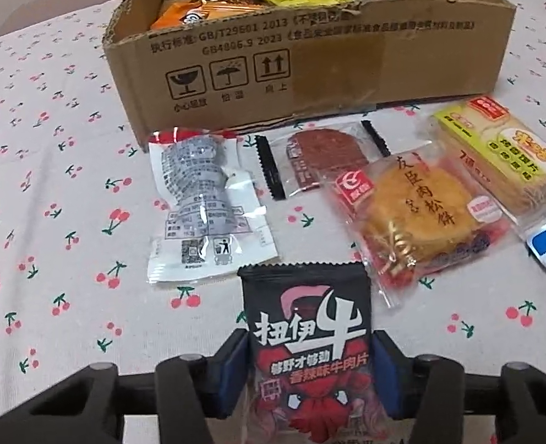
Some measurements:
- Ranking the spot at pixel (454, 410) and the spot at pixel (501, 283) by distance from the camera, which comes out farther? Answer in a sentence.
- Between the spot at pixel (454, 410) and the spot at pixel (501, 283), the more distant from the lens is the spot at pixel (501, 283).
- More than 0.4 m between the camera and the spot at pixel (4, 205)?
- no
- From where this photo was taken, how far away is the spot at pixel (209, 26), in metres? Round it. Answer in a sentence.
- In this image, the depth of the spot at pixel (209, 26) is roughly 0.19 m.
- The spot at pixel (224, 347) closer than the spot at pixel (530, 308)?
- yes
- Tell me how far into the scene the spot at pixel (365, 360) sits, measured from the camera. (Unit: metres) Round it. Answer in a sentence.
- In camera coordinates, the spot at pixel (365, 360) has a depth of 0.14 m.
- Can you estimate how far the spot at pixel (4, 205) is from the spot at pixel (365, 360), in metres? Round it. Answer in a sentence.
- The spot at pixel (365, 360) and the spot at pixel (4, 205) are 0.24 m apart.
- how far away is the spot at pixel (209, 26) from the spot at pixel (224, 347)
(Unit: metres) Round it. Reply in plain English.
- Straight-line distance, the spot at pixel (224, 347) to the spot at pixel (209, 26): 0.15 m.
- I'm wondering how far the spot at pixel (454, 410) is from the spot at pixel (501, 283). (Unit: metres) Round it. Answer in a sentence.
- A straight line from the spot at pixel (501, 283) to the spot at pixel (454, 410) would be 0.13 m long.
